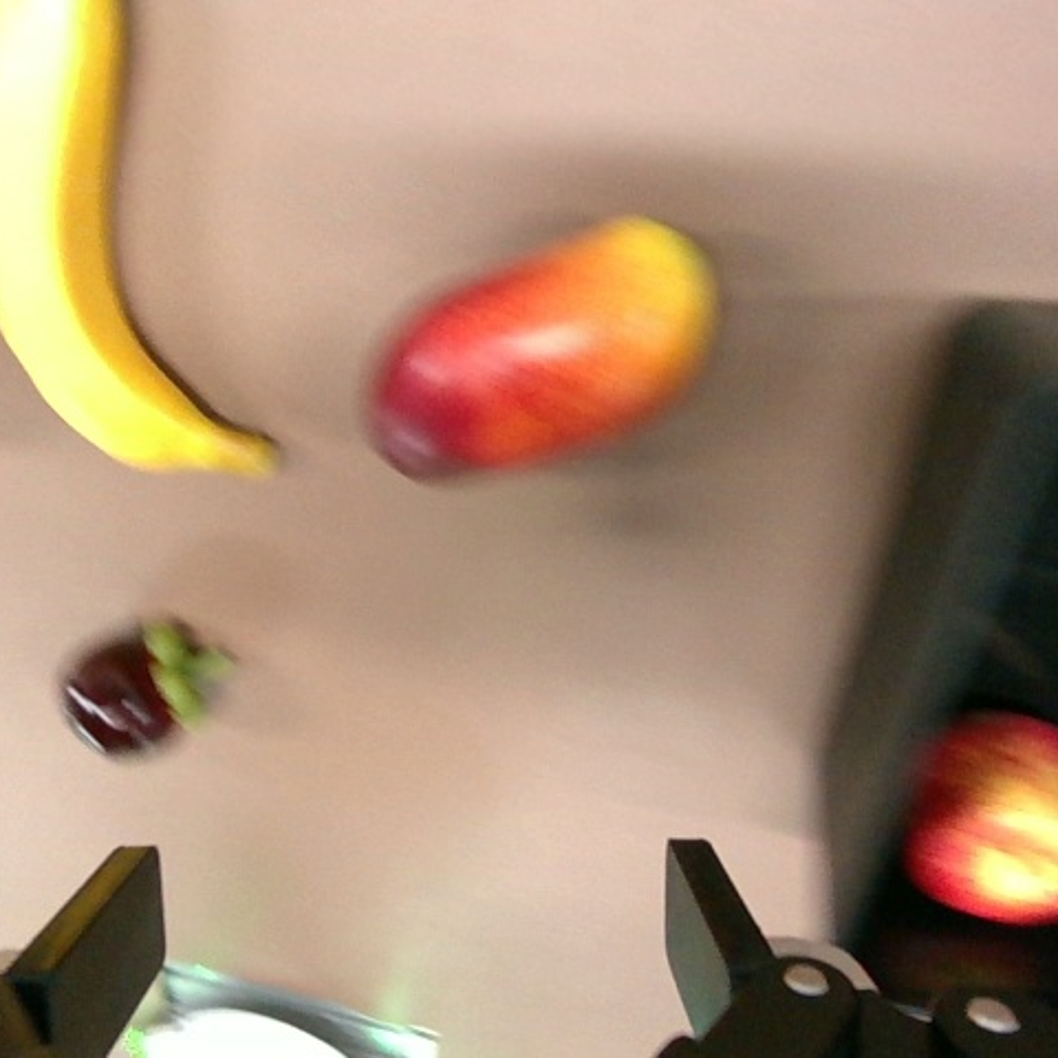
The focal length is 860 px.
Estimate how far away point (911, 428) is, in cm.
29.9
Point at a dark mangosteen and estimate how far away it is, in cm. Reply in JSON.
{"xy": [137, 682], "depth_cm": 39.4}
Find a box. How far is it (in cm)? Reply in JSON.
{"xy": [907, 642], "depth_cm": 26.7}
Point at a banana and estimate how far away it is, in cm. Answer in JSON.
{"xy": [69, 265], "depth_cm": 31.0}
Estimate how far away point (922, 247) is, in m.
0.269
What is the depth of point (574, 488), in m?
0.339
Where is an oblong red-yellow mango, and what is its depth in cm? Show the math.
Pixel: (543, 347)
Edge pixels: (506, 270), (585, 448)
Size in the image = √((585 − 506)² + (448 − 270)²) = 195 px
True size ≈ 6.1 cm
Depth = focal length × true size / size in the image = 860 × 6.1 / 195 = 26.9 cm
